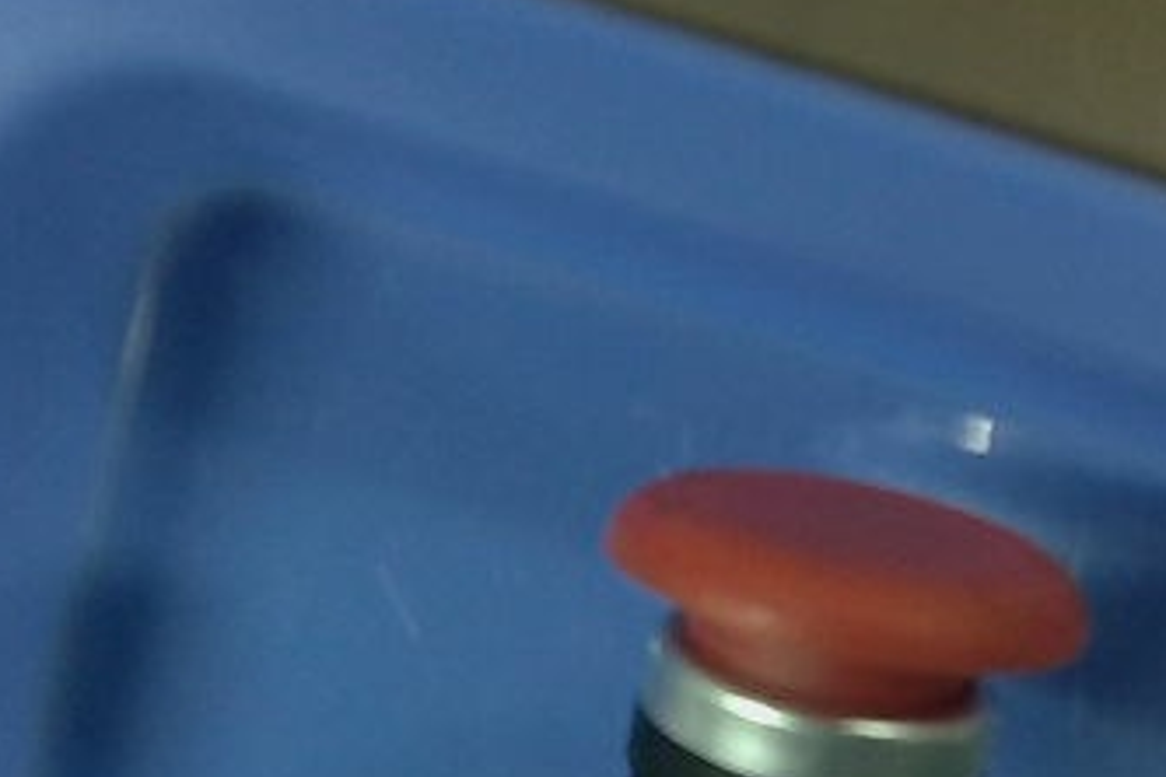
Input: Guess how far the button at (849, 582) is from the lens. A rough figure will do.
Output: Approx. 5 inches
